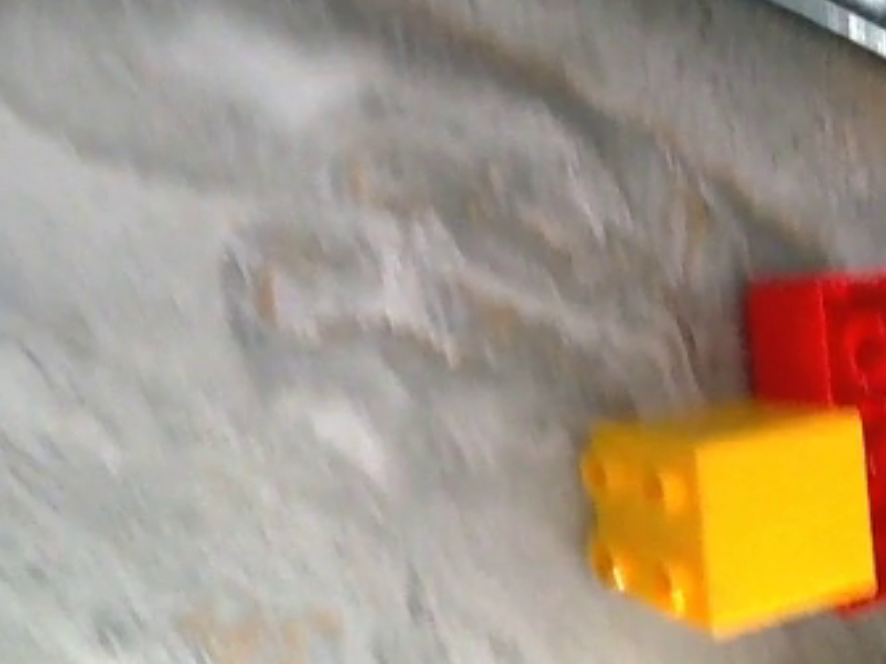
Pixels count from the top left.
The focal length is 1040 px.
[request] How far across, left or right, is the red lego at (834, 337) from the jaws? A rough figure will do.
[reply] 82 millimeters right.
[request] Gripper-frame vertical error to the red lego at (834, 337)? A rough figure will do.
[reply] The up/down offset of the red lego at (834, 337) from the tool axis, in the end effector's frame, is 35 millimeters down.
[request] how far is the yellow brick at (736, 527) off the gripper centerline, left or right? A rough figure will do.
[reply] Roughly 54 millimeters right for the yellow brick at (736, 527).
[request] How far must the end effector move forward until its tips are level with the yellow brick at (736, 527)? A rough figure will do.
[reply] About 69 millimeters along the axis.
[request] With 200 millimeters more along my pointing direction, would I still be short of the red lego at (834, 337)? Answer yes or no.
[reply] No.
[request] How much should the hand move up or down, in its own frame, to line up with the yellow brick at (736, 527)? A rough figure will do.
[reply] The gripper's vertical error to the yellow brick at (736, 527), expressed in its own frame, is 50 millimeters down.
